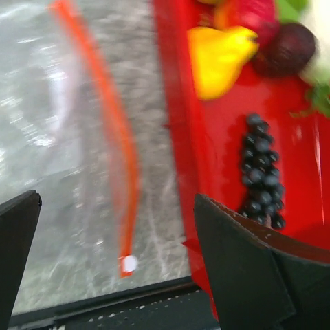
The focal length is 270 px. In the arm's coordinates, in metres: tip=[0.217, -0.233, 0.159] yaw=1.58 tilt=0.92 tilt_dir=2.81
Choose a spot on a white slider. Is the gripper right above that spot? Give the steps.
White slider: at (128, 263)
Going straight down, the gripper lands at: (65, 179)
Offset right in the image ~ 0.060 m
Offset up in the image ~ -0.089 m
Image right, in the arm's axes = (cos(yaw), sin(yaw)) = (cos(1.58), sin(1.58)) = (-0.009, 1.000)
Image up, in the arm's axes = (-sin(yaw), cos(yaw)) = (-1.000, -0.009)
Move = offset right * image right + offset up * image up = 0.060 * (-0.009, 1.000) + (-0.089) * (-1.000, -0.009) = (0.088, 0.061) m
Target = tip + move = (0.217, -0.233) + (0.088, 0.061) = (0.305, -0.172) m
Length of the move = sqrt(0.088**2 + 0.061**2) = 0.107 m
Lined up (within 0.02 m)? 0.107 >= 0.02, so no
